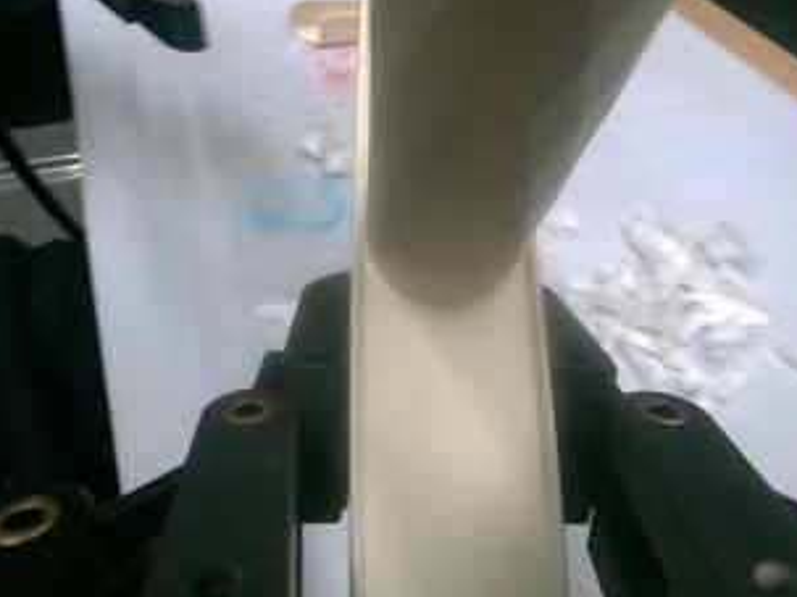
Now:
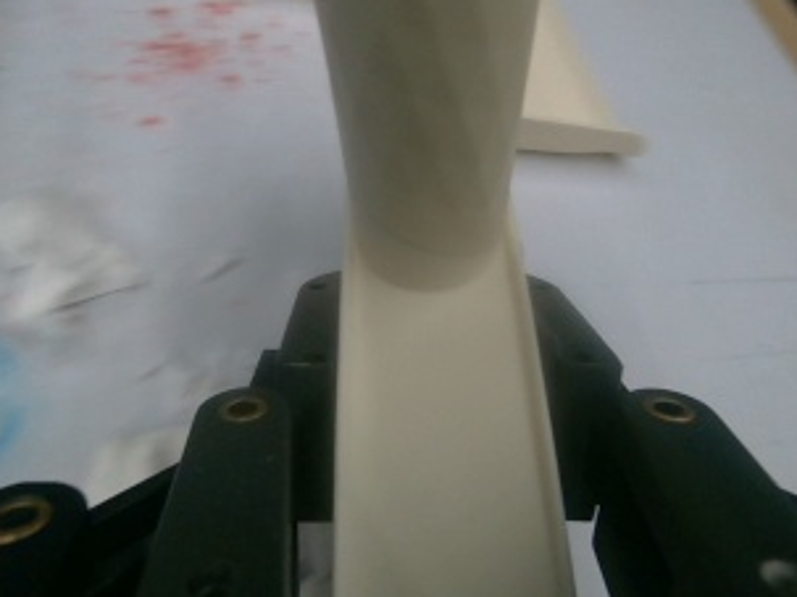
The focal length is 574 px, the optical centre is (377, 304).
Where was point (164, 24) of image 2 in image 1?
[325, 67]
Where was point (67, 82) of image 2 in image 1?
[299, 97]
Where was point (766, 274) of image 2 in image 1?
[667, 108]
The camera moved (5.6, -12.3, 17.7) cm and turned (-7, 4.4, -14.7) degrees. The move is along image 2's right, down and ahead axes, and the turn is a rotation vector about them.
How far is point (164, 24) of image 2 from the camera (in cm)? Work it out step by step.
In image 1: (325, 67)
Lens distortion: small
Corrected for the turn = (325, 67) rotated by (7, -4.4, 14.7) degrees = (352, -33)
Parallax in x = 352 - 164 = 188 px
Pixels from centre = 352 - 377 = -25 px
Depth = (focal length · move right - pixels from centre · move ahead) / parallax = (574 · 5.6 - (-25) · 17.7) / 188 = (3214.4 - (-442.5)) / 188 = 3656.9 / 188 = 19.5 cm
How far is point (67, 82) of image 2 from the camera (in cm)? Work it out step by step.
In image 1: (299, 97)
Lens distortion: small
Corrected for the turn = (299, 97) rotated by (7, -4.4, 14.7) degrees = (317, -8)
Parallax in x = 317 - 67 = 250 px
Pixels from centre = 317 - 377 = -60 px
Depth = (focal length · move right - pixels from centre · move ahead) / parallax = (574 · 5.6 - (-60) · 17.7) / 250 = (3214.4 - (-1062)) / 250 = 4276.4 / 250 = 17.1 cm
